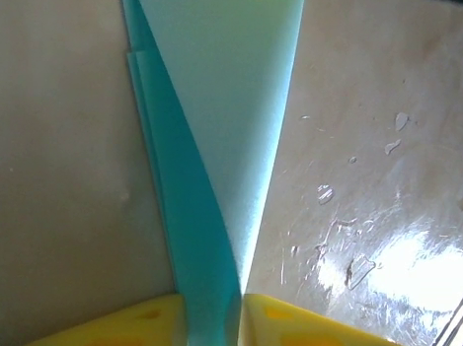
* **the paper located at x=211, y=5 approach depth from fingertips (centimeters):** 1.8
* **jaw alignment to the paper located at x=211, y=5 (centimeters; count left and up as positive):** 0.0, 6.8
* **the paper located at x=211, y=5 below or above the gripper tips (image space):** above
